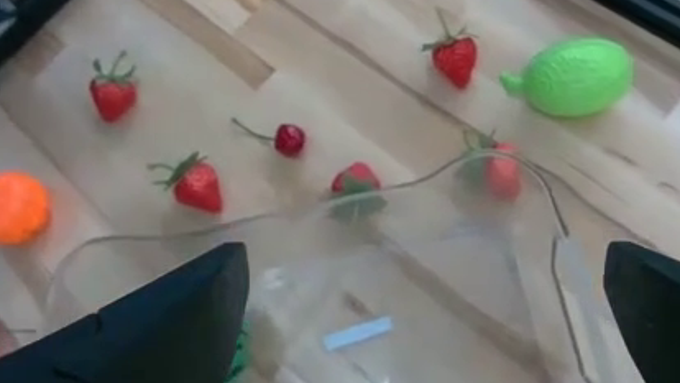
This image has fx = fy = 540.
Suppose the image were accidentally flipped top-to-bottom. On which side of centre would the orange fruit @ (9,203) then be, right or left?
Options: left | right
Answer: left
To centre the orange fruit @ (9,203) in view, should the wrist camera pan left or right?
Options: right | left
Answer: left
